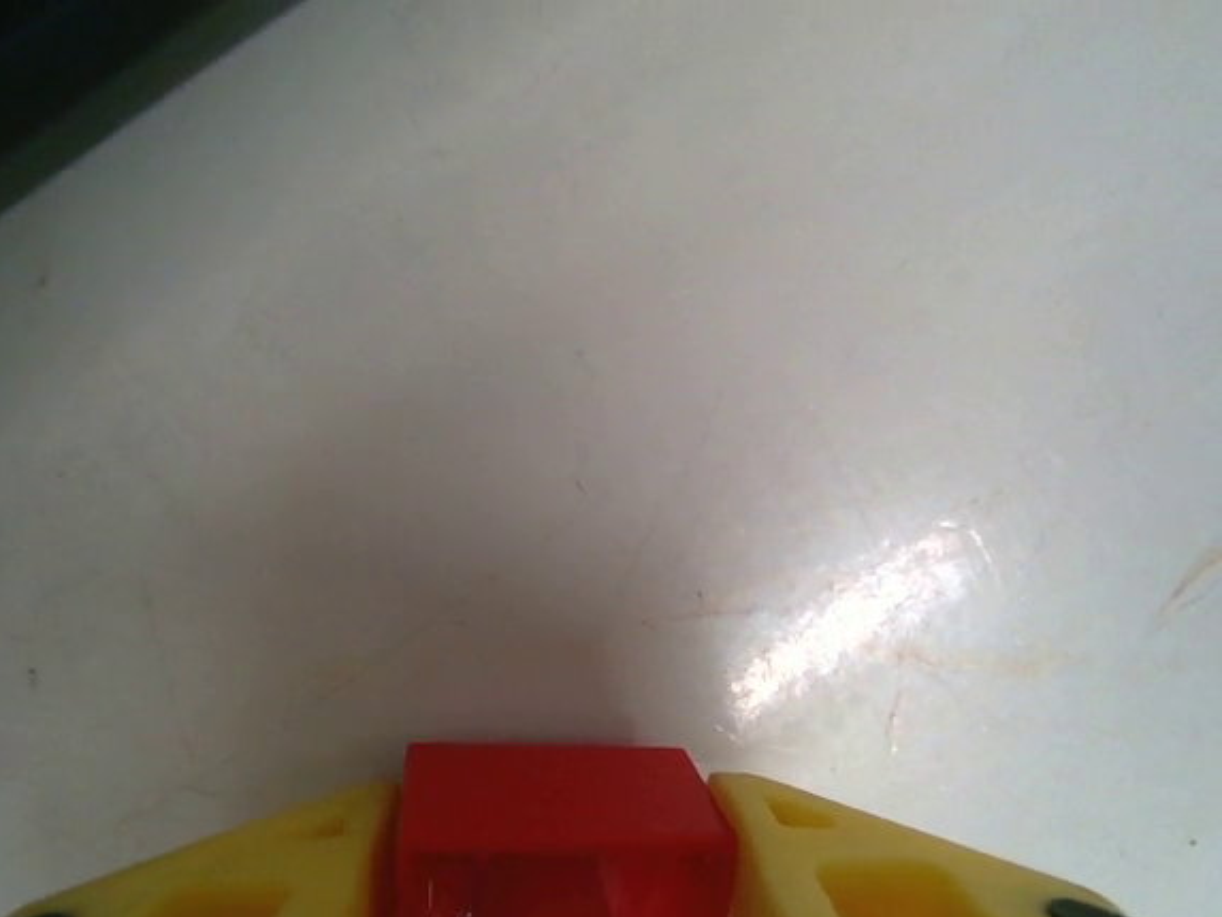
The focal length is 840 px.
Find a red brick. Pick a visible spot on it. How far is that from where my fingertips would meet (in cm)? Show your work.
Where the fingertips would meet: at (554, 822), depth ≈ 9.4 cm
Red brick: at (564, 800), depth ≈ 8.3 cm
Forward = object depth − fingertip depth = 8.3 − 9.4 = -1.1 cm
Right of the fingertips ≈ 0.1 cm
Down from the fingertips ≈ -0.6 cm
Total distance = √(forward² + right² + down²) = √((-1.1)² + 0.1² + (-0.6)²) = 1.3 cm
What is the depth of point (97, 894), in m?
0.067
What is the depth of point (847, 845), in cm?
7.3
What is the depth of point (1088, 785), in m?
0.112
